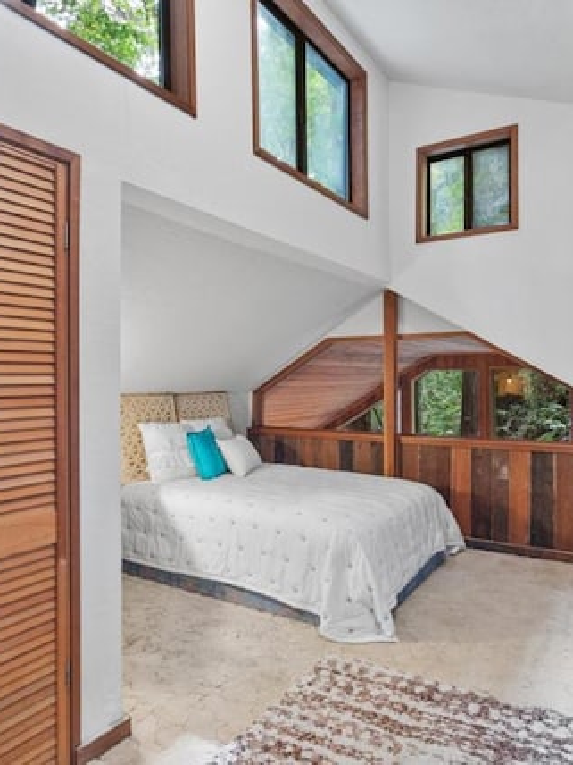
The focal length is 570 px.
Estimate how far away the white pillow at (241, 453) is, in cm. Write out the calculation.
Edge pixels: (232, 436), (249, 473)
Actual size ≈ 29.9 cm
Size in the image = √((249 - 232)² + (473 - 436)²) = 41 px
Depth = focal length × actual size / size in the image = 570 × 29.9 / 41 = 415.7 cm
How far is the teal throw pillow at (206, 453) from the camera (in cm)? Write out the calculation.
Edge pixels: (196, 430), (215, 478)
Actual size ≈ 36.7 cm
Size in the image = √((215 - 196)² + (478 - 430)²) = 52 px
Depth = focal length × actual size / size in the image = 570 × 36.7 / 52 = 402.3 cm
